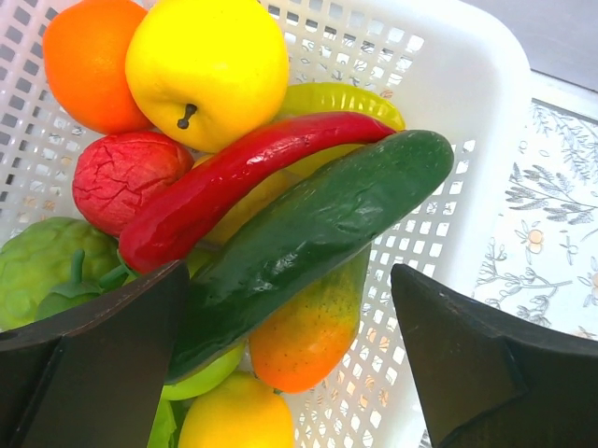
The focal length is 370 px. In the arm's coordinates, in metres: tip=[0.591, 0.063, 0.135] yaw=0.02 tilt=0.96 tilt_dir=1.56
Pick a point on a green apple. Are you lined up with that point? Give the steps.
Green apple: at (215, 373)
Spot straight below the gripper: (288, 271)
Offset right in the picture ≈ -0.036 m
Offset up in the picture ≈ -0.055 m
Picture right, in the arm's axes = (cos(yaw), sin(yaw)) = (cos(0.02), sin(0.02)) = (1.000, 0.020)
Picture up, in the arm's axes = (-sin(yaw), cos(yaw)) = (-0.020, 1.000)
Move = offset right × picture right + offset up × picture up = -0.036 × (1.000, 0.020) + (-0.055) × (-0.020, 1.000) = (-0.035, -0.056) m
Goal = tip + move = (0.591, 0.063) + (-0.035, -0.056) = (0.556, 0.007) m
Length of the move = √((-0.035)² + (-0.056)²) = 0.066 m
Lined up (within 0.02 m)? 0.066 ≥ 0.02, so no
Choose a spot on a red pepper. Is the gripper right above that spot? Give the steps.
Red pepper: at (181, 214)
Spot straight below the gripper: (288, 271)
Offset right in the picture ≈ -0.047 m
Offset up in the picture ≈ 0.025 m
Picture right, in the arm's axes = (cos(yaw), sin(yaw)) = (cos(0.02), sin(0.02)) = (1.000, 0.020)
Picture up, in the arm's axes = (-sin(yaw), cos(yaw)) = (-0.020, 1.000)
Move = offset right × picture right + offset up × picture up = -0.047 × (1.000, 0.020) + 0.025 × (-0.020, 1.000) = (-0.048, 0.024) m
Goal = tip + move = (0.591, 0.063) + (-0.048, 0.024) = (0.543, 0.087) m
Length of the move = √((-0.048)² + 0.024²) = 0.054 m
Lined up (within 0.02 m)? 0.054 ≥ 0.02, so no
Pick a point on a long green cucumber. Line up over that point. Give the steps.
Long green cucumber: at (319, 224)
Spot straight below the gripper: (288, 271)
Offset right in the picture ≈ 0.012 m
Offset up in the picture ≈ 0.020 m
Picture right, in the arm's axes = (cos(yaw), sin(yaw)) = (cos(0.02), sin(0.02)) = (1.000, 0.020)
Picture up, in the arm's axes = (-sin(yaw), cos(yaw)) = (-0.020, 1.000)
Move = offset right × picture right + offset up × picture up = 0.012 × (1.000, 0.020) + 0.020 × (-0.020, 1.000) = (0.012, 0.020) m
Goal = tip + move = (0.591, 0.063) + (0.012, 0.020) = (0.603, 0.083) m
Length of the move = √(0.012² + 0.020²) = 0.023 m
Already lined up (within 0.02 m)? 0.023 ≥ 0.02, so no
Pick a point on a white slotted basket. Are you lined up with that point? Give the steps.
White slotted basket: at (445, 61)
Spot straight below the gripper: (288, 271)
Offset right in the picture ≈ 0.075 m
Offset up in the picture ≈ 0.100 m
Picture right, in the arm's axes = (cos(yaw), sin(yaw)) = (cos(0.02), sin(0.02)) = (1.000, 0.020)
Picture up, in the arm's axes = (-sin(yaw), cos(yaw)) = (-0.020, 1.000)
Move = offset right × picture right + offset up × picture up = 0.075 × (1.000, 0.020) + 0.100 × (-0.020, 1.000) = (0.073, 0.102) m
Goal = tip + move = (0.591, 0.063) + (0.073, 0.102) = (0.664, 0.165) m
Length of the move = √(0.073² + 0.102²) = 0.125 m
Lined up (within 0.02 m)? 0.125 ≥ 0.02, so no
